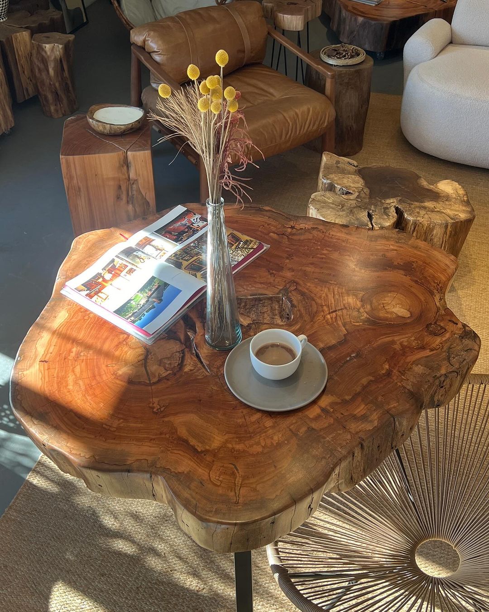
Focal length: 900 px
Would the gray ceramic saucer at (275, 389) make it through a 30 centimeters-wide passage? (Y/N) Y.
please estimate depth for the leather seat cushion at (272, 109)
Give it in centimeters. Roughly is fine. 249 centimeters.
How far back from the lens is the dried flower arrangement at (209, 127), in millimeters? 1289 millimeters.
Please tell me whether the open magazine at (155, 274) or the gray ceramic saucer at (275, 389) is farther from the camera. The open magazine.
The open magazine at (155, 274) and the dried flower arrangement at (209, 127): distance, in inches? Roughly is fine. 17 inches.
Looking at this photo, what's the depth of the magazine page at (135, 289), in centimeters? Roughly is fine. 161 centimeters.
